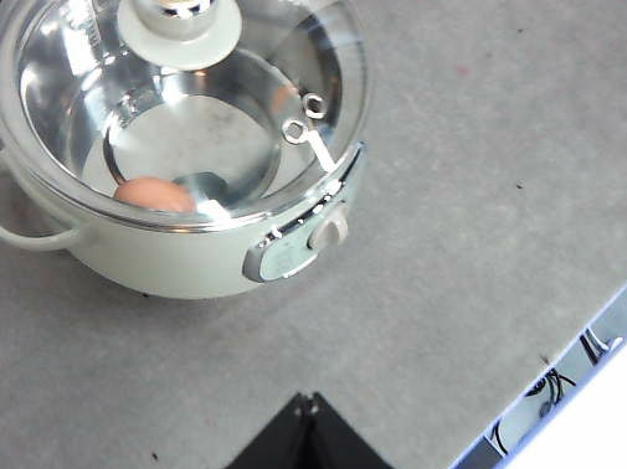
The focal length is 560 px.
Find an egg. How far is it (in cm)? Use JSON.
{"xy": [153, 192], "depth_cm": 37.4}
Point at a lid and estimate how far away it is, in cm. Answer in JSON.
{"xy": [186, 114], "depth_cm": 48.1}
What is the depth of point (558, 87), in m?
0.56
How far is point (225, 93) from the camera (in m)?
0.48
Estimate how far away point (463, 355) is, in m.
0.46
